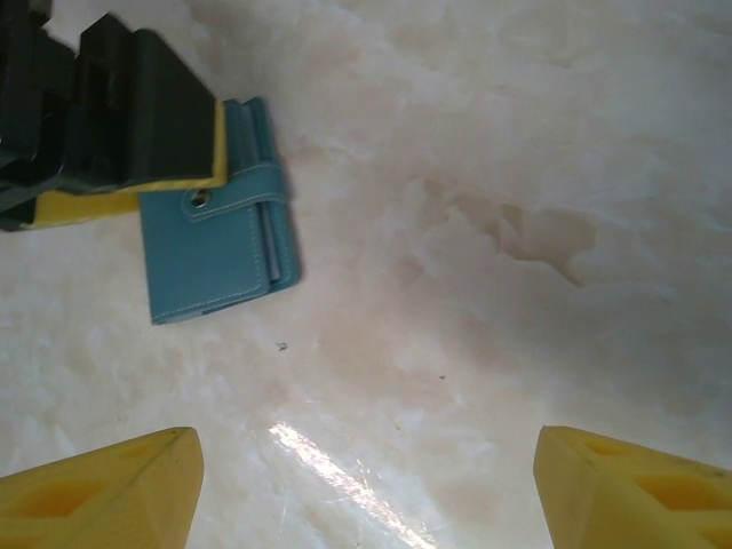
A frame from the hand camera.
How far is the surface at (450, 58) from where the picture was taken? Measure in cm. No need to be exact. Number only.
21
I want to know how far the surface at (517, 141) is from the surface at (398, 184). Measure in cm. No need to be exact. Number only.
6
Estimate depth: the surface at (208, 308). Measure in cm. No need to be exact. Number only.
22
